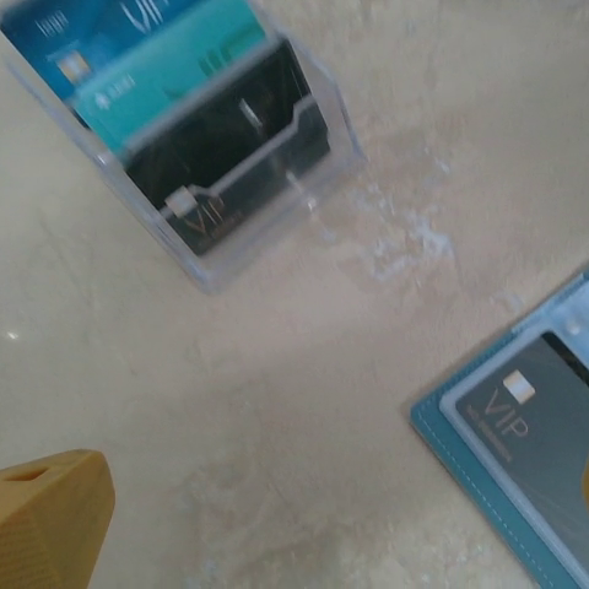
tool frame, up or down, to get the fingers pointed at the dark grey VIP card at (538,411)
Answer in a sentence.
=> Shift down.
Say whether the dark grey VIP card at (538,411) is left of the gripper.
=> no
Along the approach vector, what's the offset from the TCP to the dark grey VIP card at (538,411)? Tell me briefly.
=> About 3.2 in.
